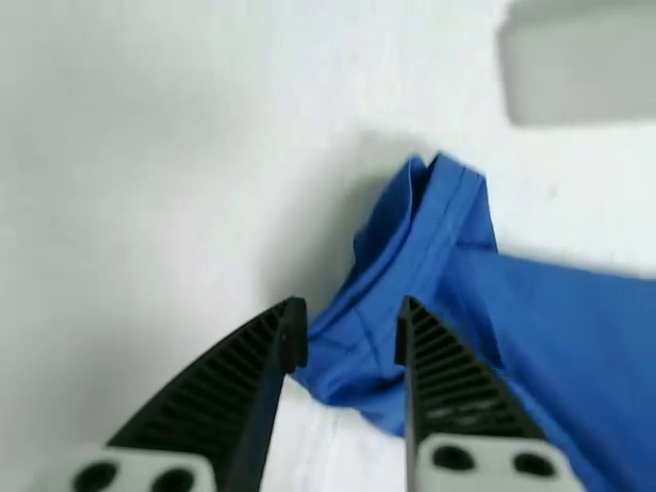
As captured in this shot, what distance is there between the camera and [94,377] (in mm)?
256

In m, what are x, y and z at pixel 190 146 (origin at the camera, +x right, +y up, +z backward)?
(-0.073, 0.053, -0.246)

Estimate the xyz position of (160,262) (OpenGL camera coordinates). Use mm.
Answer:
(-90, -9, -250)

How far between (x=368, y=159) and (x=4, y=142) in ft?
0.646

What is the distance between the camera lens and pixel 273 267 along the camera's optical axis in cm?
24.7

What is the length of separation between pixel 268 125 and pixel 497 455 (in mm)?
203

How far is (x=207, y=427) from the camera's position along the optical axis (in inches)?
3.35

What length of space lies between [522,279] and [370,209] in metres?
0.085

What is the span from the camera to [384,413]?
0.767ft

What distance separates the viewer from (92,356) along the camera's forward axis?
25.5cm

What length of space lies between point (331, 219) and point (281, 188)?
0.103 ft

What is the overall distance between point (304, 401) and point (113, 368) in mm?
107

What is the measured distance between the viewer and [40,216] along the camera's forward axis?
0.829 ft

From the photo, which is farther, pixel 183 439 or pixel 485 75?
pixel 485 75

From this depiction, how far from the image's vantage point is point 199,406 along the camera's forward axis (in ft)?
0.296

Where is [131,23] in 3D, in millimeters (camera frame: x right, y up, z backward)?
(-103, 117, -243)

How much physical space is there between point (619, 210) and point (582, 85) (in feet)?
0.216

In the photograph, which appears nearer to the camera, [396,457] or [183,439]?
[183,439]

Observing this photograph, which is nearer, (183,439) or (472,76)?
(183,439)

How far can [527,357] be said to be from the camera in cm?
23.8

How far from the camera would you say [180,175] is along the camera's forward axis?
24.7 cm
